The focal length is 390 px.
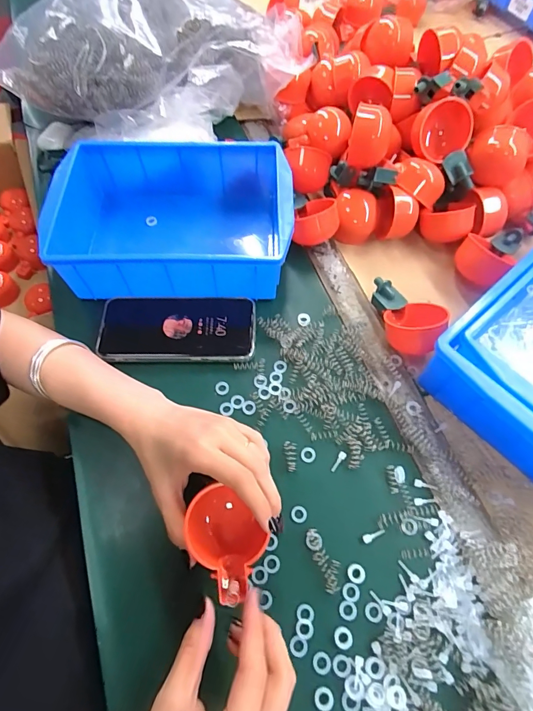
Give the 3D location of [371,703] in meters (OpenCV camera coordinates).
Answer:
(0.078, 0.257, 0.288)

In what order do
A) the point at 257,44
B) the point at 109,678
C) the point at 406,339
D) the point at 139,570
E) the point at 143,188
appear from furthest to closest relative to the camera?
the point at 143,188, the point at 257,44, the point at 406,339, the point at 139,570, the point at 109,678

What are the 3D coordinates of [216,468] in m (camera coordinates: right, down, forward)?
(-0.036, 0.083, 0.288)

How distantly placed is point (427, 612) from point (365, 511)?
0.09 metres

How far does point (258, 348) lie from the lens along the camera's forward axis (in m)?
0.42

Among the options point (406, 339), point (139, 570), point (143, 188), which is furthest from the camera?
point (143, 188)

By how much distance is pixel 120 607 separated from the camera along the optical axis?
1.076 feet

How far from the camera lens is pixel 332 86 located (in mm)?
534

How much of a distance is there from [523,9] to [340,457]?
89.0 cm

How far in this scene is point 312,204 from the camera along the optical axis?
18.90 inches

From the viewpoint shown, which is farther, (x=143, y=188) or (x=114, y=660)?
(x=143, y=188)

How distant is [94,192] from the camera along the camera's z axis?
49.5cm

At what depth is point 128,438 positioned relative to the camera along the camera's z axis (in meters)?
0.34

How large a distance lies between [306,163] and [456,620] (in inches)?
19.16

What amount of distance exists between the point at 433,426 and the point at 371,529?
0.381ft

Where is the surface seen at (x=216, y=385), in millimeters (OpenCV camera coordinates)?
(-51, 30, 402)

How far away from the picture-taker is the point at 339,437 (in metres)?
0.38

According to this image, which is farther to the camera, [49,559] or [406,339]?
[406,339]

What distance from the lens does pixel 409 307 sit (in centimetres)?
43.1

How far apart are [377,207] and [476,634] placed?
449 mm

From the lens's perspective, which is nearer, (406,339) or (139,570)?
(139,570)

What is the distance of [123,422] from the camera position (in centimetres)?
33.9

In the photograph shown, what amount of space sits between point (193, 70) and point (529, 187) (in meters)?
0.42
